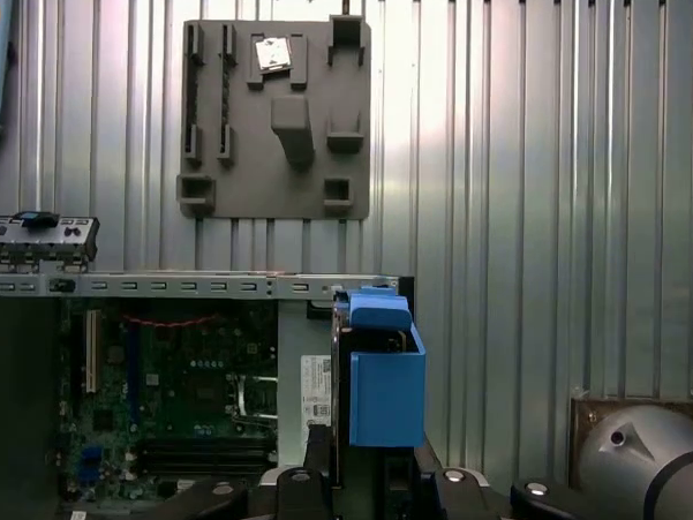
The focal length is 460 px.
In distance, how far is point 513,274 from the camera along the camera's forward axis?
512mm

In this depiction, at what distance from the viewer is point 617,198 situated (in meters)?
0.519

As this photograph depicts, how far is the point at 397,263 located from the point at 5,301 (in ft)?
1.246

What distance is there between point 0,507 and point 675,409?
0.680 m

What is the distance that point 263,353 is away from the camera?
483mm

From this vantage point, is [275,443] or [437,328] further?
[437,328]

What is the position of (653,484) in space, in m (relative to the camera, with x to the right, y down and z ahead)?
(0.284, 0.208, 0.418)

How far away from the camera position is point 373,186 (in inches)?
20.18

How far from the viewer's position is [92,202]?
1.656 ft

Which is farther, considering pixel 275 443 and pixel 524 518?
pixel 275 443

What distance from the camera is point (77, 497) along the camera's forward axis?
47.6cm

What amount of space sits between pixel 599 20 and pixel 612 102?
0.094m

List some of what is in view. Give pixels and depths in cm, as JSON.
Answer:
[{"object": "grey fixture plate", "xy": [273, 113], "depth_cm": 36.4}, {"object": "disk", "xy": [384, 390], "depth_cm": 11.5}]

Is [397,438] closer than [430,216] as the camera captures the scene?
Yes

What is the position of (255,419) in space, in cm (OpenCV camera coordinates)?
(-9.7, 16.9, 48.0)

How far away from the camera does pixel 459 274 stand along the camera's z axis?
1.677 feet

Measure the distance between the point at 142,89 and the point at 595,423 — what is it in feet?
2.058

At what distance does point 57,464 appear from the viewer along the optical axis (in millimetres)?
470
